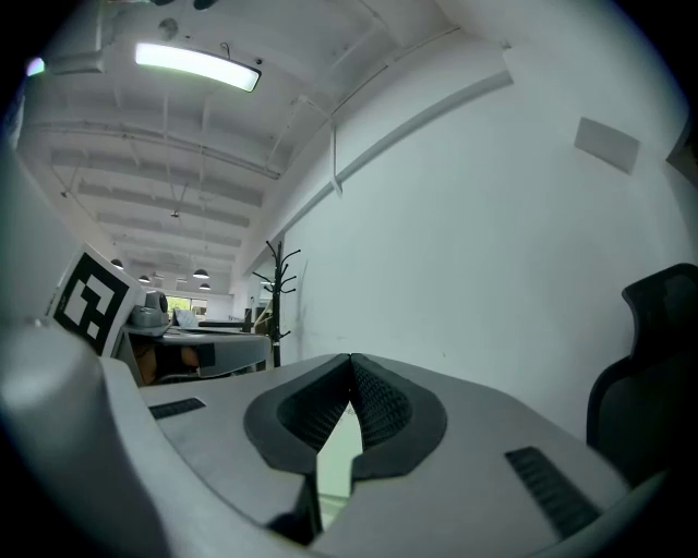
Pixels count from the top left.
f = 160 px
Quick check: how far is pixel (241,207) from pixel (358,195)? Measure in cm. 419.2 cm
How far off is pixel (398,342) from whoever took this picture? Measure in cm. 67.3 cm
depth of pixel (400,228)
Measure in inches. 29.6 in
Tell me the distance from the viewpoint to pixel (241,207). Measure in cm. 375.8 cm
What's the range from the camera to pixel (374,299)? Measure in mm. 809 mm
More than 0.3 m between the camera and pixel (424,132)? yep
